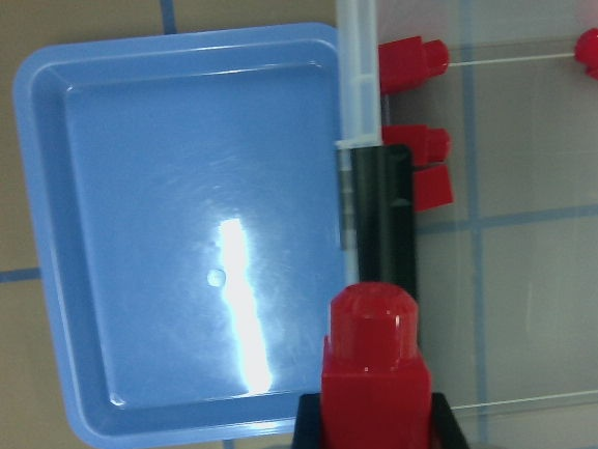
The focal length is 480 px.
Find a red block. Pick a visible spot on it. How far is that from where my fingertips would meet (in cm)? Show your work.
Where the fingertips would meet: pixel (371, 423), depth ≈ 16.0 cm
Red block: pixel (376, 377), depth ≈ 13.8 cm
Forward = object depth − fingertip depth = 13.8 − 16.0 = -2.2 cm
Right of the fingertips ≈ 0.0 cm
Down from the fingertips ≈ -2.1 cm
Straight-line distance = √(forward² + right² + down²) = √((-2.2)² + 0.0² + (-2.1)²) = 3.0 cm
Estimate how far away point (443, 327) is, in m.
0.44
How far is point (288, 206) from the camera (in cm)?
41.1
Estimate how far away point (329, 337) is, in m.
0.15
